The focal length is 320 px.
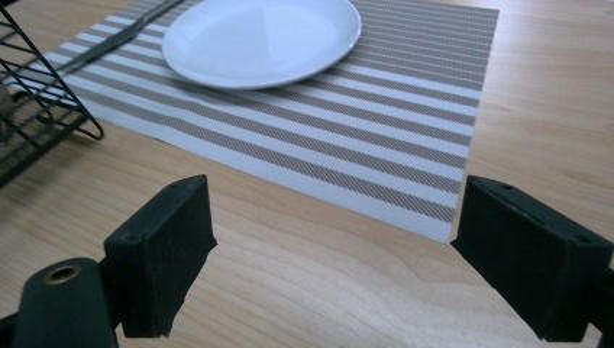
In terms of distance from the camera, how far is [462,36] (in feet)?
1.03

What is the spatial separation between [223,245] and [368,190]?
9.9cm

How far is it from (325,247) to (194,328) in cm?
8.3

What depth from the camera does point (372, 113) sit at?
254 mm

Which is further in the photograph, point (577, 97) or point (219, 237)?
point (577, 97)

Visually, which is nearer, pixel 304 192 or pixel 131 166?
pixel 304 192

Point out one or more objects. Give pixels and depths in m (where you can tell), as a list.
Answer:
- white plate (262, 38): 0.330 m
- striped placemat (377, 138): 0.237 m
- black wire rack (32, 122)

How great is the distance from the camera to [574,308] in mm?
65

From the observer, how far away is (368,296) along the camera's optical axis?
16.9cm

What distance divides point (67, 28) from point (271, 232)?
40.6 centimetres

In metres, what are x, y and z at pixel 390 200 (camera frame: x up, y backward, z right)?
(-0.018, -0.203, 0.054)

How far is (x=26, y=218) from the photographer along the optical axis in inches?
8.56

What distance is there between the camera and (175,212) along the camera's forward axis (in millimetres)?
75

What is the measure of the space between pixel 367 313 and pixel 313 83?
197 millimetres

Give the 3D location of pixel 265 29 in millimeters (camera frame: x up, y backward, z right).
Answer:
(156, -341, -44)

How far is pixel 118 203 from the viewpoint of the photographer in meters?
0.22

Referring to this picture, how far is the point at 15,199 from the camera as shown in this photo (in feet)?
0.75

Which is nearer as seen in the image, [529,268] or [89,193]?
[529,268]
